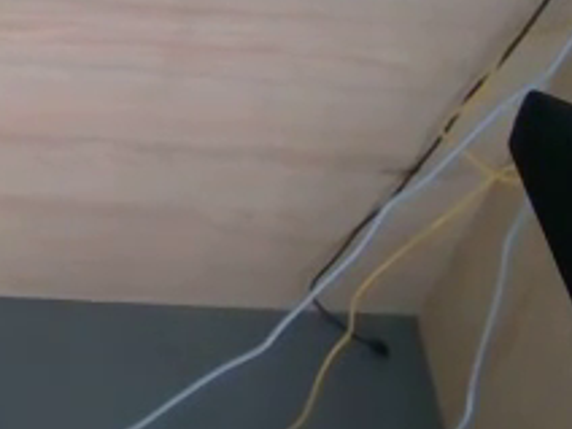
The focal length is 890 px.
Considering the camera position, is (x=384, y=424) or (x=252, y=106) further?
(x=384, y=424)

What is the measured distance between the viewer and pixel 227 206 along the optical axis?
112.1 centimetres

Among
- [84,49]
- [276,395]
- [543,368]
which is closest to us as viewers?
[84,49]

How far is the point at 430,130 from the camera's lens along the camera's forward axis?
1064mm

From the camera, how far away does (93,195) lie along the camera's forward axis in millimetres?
1070

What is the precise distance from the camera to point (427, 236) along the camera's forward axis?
120.5 cm

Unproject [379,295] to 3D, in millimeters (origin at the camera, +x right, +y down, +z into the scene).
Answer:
(123, 110, 1293)

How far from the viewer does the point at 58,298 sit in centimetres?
122.0

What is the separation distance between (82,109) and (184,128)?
4.62 inches

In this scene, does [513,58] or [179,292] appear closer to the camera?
[513,58]

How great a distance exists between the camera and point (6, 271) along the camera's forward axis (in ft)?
3.818

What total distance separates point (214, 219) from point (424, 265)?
0.296 metres

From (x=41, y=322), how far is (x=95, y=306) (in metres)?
0.078

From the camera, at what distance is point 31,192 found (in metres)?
1.050

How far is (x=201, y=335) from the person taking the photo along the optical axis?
4.084 feet

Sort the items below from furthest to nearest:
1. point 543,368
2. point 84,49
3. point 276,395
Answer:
1. point 276,395
2. point 543,368
3. point 84,49

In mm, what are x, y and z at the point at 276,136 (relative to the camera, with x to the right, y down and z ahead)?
(-11, -87, 1037)

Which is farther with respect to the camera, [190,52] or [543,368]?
[543,368]

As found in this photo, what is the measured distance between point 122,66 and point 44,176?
192 mm

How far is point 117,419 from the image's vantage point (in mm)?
1150

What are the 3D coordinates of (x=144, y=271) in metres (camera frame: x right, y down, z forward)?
(-0.186, 0.077, 1.201)

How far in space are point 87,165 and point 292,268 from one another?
1.106 ft
